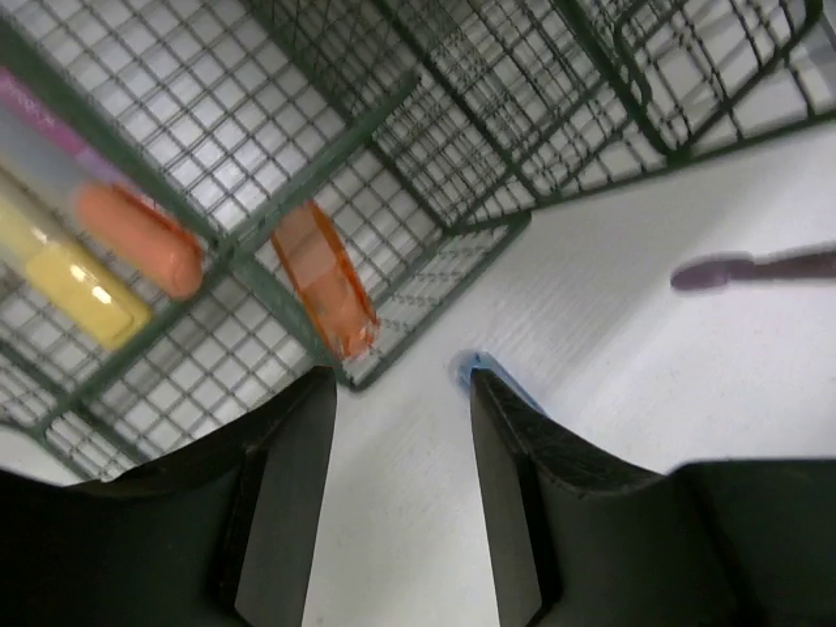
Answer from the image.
> Suppose the orange highlighter at pixel (308, 248) got nudged directly toward the yellow marker at pixel (35, 247). Would it move to the left or right in the image? Format: JSON
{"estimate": "left"}
> From the wrist camera's view, which side of the yellow marker at pixel (35, 247) faces toward the gripper: right or left? Format: JSON
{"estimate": "right"}
